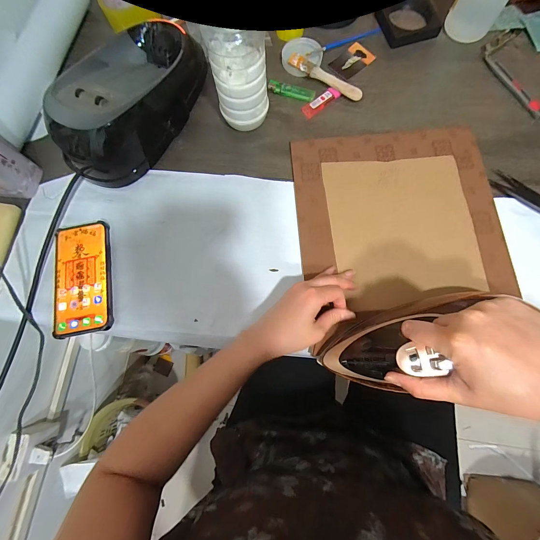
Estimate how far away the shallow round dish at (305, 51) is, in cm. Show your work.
Opposite edges: (280, 56), (322, 56)
Physical size across the view ≈ 7.5 cm
Size in pixels = 322 - 280 = 42 px
Focal length ≈ 270 px
Depth = focal length × physical size / size in pixels = 270 × 7.5 / 42 = 48.2 cm
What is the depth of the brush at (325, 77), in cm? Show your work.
Opposite edges: (290, 56), (361, 99)
Physical size across the view ≈ 14.3 cm
Size in pixels = √((361 - 290)² + (99 - 56)²) = 83 px
Depth = focal length × physical size / size in pixels = 270 × 14.3 / 83 = 46.5 cm
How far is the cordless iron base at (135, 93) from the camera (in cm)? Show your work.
Opposite edges: (191, 36), (66, 163)
Physical size across the view ≈ 28.0 cm
Size in pixels = √((191 - 66)² + (163 - 36)²) = 178 px
Depth = focal length × physical size / size in pixels = 270 × 28.0 / 178 = 42.5 cm
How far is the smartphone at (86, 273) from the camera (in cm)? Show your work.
Opposite edges: (83, 224), (83, 334)
Physical size across the view ≈ 16.1 cm
Size in pixels = 334 - 224 = 110 px
Depth = focal length × physical size / size in pixels = 270 × 16.1 / 110 = 39.5 cm
